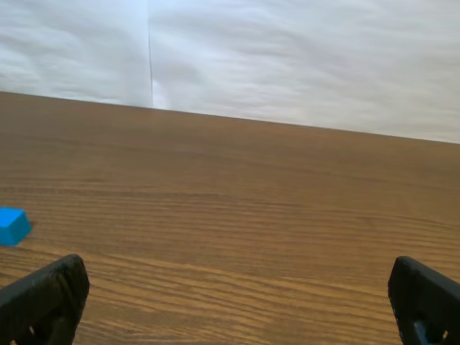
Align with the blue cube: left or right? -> I'd say left.
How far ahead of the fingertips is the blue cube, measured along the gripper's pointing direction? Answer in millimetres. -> I'd say 167 mm.
